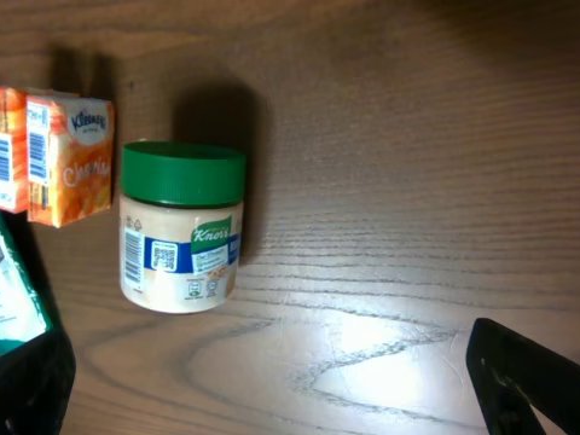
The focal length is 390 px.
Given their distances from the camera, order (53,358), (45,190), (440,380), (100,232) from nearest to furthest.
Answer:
(53,358), (45,190), (440,380), (100,232)

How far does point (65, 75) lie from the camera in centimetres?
25.4

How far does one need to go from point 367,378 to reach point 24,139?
0.25 metres

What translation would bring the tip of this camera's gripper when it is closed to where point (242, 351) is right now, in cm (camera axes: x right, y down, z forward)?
(-2.6, 5.8, 17.5)

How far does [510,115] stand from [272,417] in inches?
9.39

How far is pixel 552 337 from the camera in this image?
21.6 centimetres

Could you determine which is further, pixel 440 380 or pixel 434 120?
pixel 440 380

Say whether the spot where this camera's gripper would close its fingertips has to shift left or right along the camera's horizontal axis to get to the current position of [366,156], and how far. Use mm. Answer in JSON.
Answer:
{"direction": "right", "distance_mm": 49}

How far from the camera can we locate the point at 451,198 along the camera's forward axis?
0.697 feet

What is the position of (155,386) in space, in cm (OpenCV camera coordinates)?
(-10.5, 13.2, 29.8)

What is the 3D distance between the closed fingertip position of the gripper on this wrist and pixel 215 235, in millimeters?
107

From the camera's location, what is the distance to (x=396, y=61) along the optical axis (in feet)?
0.67

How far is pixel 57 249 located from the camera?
29.3cm

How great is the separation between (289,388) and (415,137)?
180mm

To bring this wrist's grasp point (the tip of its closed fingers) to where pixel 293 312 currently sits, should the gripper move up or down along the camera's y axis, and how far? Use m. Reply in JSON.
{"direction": "down", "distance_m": 0.026}

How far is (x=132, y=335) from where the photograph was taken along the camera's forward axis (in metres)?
0.29

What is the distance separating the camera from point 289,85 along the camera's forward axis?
0.22 metres

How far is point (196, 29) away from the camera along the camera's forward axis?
0.740 ft

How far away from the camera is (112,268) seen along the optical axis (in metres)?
0.28

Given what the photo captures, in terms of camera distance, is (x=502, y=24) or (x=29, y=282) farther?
(x=29, y=282)

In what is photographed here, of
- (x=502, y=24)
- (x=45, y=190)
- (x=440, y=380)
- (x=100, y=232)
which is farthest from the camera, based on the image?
(x=100, y=232)

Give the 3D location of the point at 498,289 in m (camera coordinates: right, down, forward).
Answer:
(0.111, 0.038, 0.217)

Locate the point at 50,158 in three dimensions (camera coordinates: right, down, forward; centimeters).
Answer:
(-13.4, -3.3, 20.9)

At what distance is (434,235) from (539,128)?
0.231 feet

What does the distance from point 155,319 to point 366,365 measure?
152 mm

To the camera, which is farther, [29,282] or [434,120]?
[29,282]

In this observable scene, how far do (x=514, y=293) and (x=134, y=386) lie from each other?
275mm
